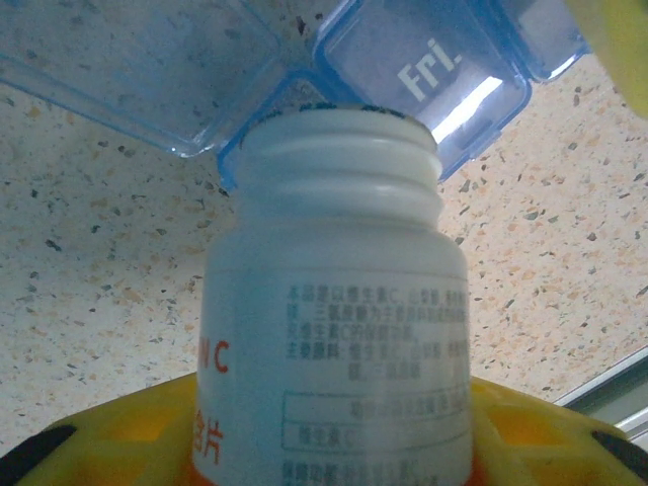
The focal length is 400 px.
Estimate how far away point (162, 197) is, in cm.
10.3
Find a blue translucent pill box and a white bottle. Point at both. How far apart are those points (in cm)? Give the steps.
Blue translucent pill box: pixel (425, 71), depth ≈ 8.0 cm
White bottle: pixel (339, 334), depth ≈ 5.7 cm
Offset across the image ≈ 5.1 cm
Depth offset = 8.0 − 5.7 = 2.3 cm
Distance = √(offset across the image² + depth offset²) = √(5.1² + 2.3²) = 5.6 cm
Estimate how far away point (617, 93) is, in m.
0.10
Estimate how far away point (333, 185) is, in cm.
6.2
